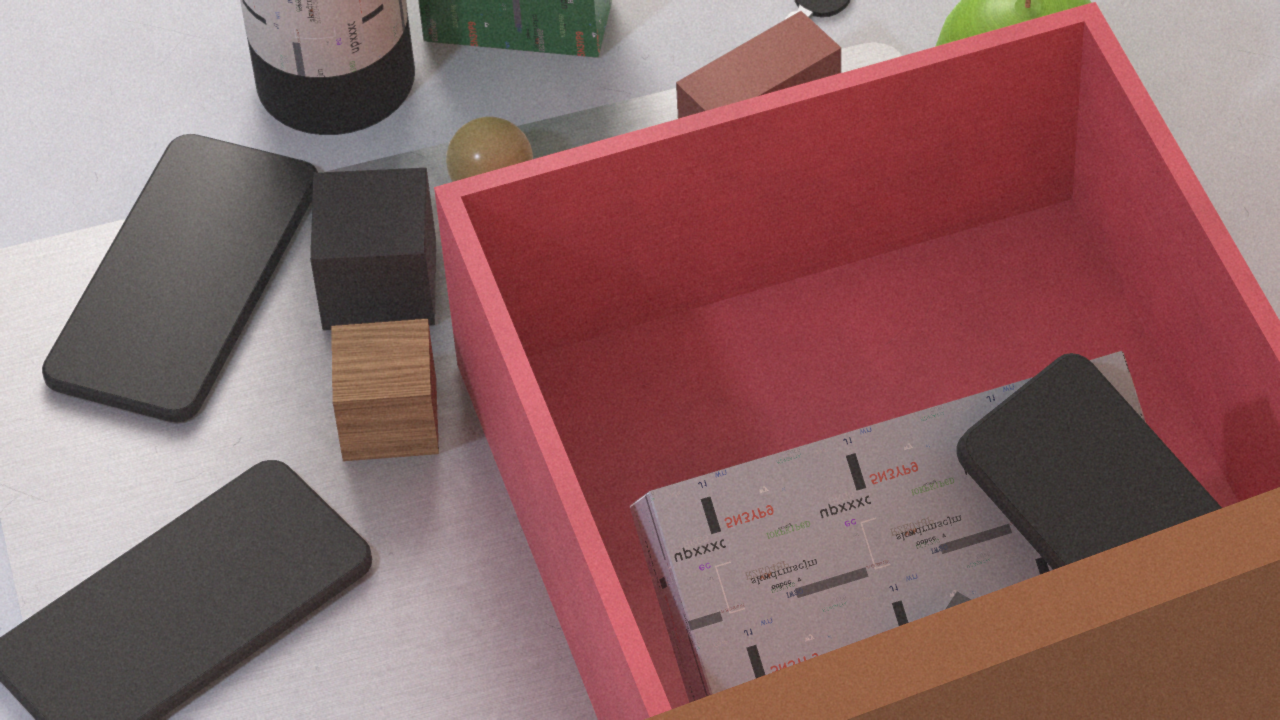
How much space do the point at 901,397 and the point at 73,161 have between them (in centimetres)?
41.1

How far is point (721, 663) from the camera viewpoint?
149.1cm

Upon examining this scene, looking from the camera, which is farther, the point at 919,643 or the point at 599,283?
the point at 599,283

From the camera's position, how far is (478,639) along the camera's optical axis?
1.616 meters

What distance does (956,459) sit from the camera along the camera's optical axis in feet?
4.970

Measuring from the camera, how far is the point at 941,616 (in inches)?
37.56

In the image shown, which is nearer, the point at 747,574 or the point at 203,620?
the point at 747,574

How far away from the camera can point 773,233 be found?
1698mm

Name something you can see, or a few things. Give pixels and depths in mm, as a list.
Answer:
- block [384,390]: 1648 mm
- phone [181,278]: 1737 mm

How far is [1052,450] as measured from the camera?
1497 millimetres

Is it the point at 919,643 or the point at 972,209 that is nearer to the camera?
the point at 919,643

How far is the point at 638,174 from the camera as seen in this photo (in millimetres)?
1638

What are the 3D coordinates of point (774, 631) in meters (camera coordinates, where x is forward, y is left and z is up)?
(1.496, -0.052, -0.106)

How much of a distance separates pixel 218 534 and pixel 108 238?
0.187 m

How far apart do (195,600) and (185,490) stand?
66 millimetres

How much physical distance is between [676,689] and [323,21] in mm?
362

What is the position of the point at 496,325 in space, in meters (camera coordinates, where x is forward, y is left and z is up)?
(1.567, 0.059, 0.014)

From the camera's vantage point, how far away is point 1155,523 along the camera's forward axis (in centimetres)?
149.7
